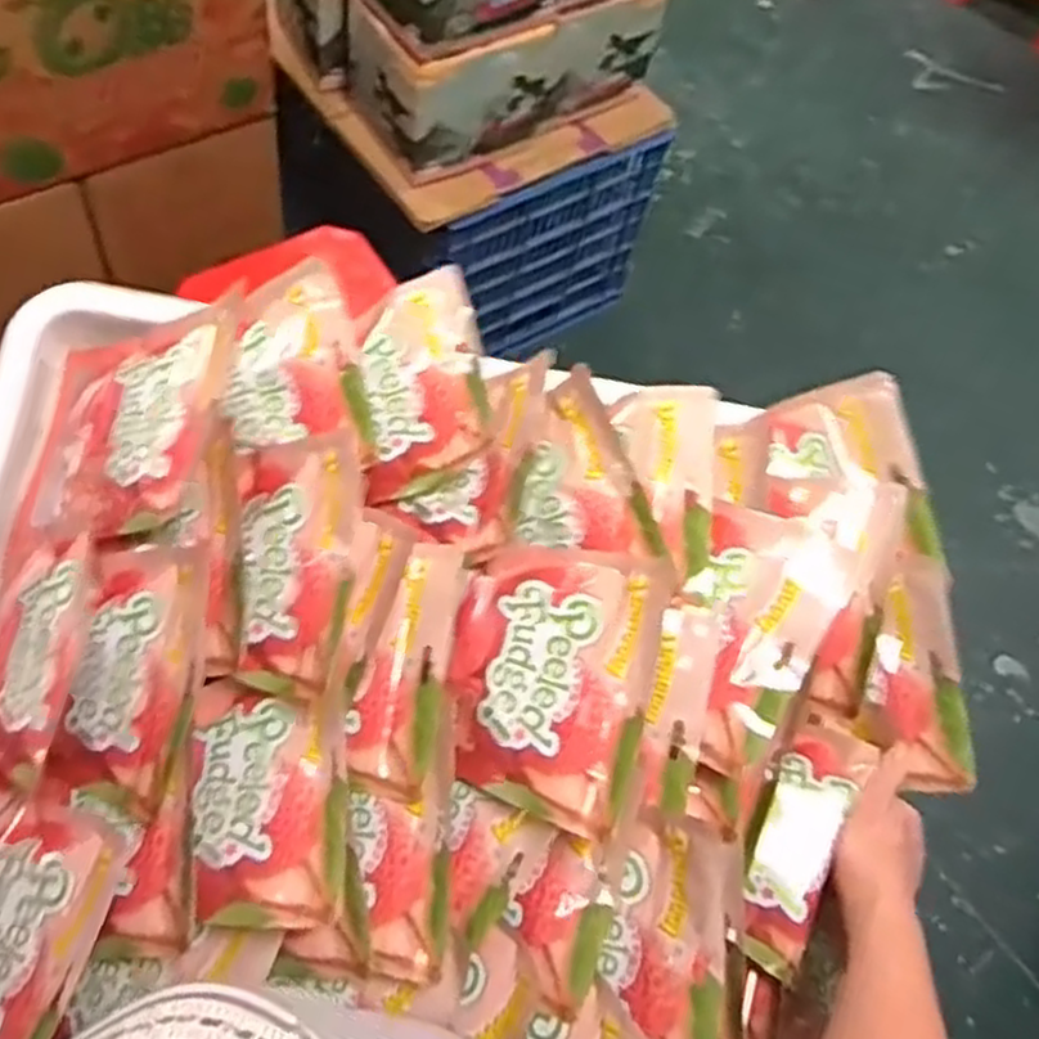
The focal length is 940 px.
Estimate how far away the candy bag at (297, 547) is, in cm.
55.7
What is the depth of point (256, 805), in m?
0.523
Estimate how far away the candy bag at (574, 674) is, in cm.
54.0
